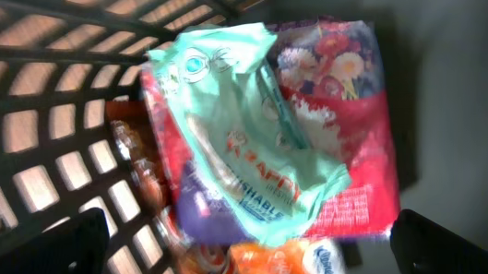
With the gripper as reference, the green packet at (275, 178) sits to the right.
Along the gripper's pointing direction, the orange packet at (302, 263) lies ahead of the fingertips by 70 millimetres.
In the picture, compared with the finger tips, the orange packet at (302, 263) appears lower.
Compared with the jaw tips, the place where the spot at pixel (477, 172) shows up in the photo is higher.
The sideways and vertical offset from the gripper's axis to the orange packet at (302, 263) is 38 millimetres right and 105 millimetres down.
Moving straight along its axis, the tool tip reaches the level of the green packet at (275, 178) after 35 millimetres.
